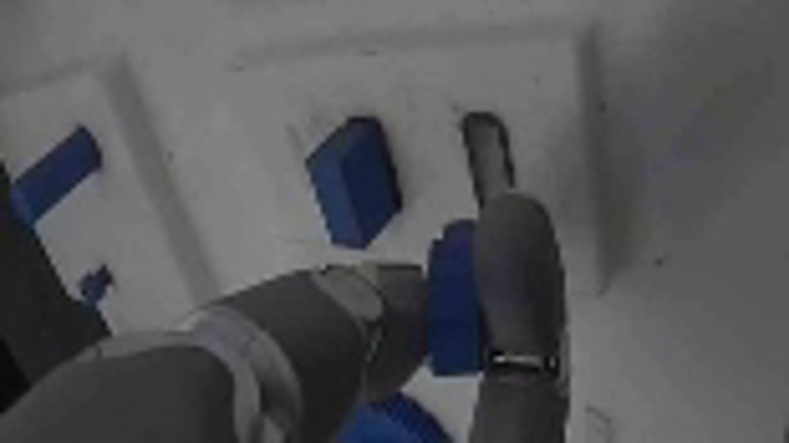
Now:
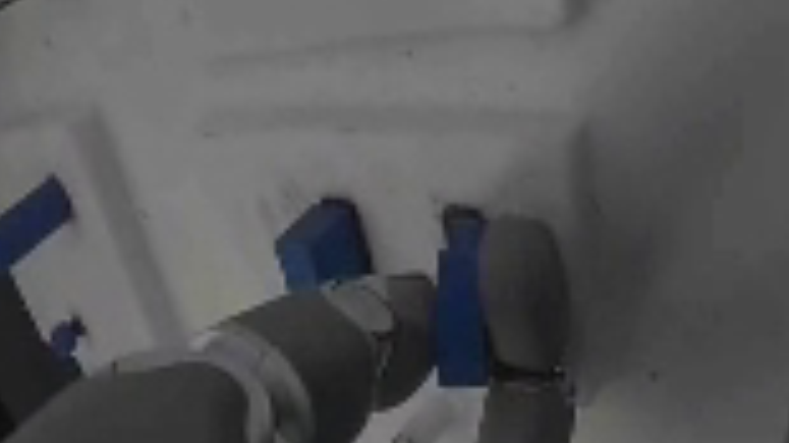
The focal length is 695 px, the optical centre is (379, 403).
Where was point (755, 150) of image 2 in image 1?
[745, 44]
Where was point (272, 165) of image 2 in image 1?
[299, 91]
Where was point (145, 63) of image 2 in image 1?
[173, 8]
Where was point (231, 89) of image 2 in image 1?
[259, 25]
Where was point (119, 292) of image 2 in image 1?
[149, 233]
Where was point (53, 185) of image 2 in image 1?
[81, 136]
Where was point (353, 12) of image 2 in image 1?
out of view
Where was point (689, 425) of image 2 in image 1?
[696, 311]
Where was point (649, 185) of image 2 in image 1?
[650, 84]
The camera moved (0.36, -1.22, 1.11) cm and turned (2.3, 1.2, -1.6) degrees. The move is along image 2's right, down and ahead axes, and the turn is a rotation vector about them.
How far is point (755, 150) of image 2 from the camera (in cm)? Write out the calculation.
Match in image 1: (745, 44)
Lens distortion: too large to triangulate
Estimated depth: about 9.8 cm
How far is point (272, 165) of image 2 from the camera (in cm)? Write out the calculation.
Match in image 1: (299, 91)
Lens distortion: too large to triangulate
Estimated depth: about 16.6 cm
